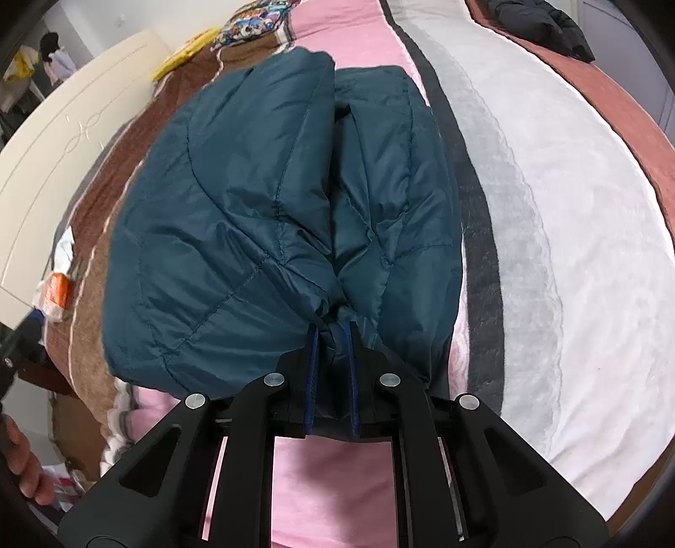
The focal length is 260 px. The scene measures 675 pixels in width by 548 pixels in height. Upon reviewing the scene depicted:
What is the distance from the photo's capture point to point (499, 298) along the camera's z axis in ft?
0.52

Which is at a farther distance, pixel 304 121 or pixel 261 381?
pixel 304 121

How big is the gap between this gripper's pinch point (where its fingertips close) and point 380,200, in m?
0.08

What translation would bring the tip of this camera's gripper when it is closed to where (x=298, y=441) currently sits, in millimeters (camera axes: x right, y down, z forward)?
(-28, 93, 32)

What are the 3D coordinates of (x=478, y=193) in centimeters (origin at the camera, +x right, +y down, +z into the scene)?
(12.7, -6.7, 19.6)

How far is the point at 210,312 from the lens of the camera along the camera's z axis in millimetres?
112

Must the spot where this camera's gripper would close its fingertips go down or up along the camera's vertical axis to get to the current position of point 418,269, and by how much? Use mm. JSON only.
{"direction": "up", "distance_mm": 37}

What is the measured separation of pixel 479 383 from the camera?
0.468 ft

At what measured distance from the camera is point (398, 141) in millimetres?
140

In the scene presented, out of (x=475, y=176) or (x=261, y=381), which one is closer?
(x=261, y=381)

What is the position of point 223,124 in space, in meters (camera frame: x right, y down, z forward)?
(-0.070, -0.091, 0.134)

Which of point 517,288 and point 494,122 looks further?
point 494,122

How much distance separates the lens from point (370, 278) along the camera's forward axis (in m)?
0.13

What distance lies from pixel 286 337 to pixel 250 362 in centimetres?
2.1

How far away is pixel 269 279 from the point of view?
0.11 meters

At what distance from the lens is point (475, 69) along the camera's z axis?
28.3 centimetres

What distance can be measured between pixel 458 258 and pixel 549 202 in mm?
149

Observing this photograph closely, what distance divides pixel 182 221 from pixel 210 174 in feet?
0.10

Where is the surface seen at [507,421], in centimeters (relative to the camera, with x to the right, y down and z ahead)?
(11.9, 10.5, 12.4)

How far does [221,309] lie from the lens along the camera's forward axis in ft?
0.37

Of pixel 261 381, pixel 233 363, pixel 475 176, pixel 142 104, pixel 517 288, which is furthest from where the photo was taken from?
pixel 142 104

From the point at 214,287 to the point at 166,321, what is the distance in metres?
0.04

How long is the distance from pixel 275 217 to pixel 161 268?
0.07m

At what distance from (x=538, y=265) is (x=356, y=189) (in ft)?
0.51

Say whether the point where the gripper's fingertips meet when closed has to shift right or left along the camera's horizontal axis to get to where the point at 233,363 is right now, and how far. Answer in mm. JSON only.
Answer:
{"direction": "left", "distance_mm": 48}

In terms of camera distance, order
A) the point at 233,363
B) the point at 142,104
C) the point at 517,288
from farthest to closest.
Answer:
the point at 142,104
the point at 517,288
the point at 233,363

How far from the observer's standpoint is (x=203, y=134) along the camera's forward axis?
0.14m
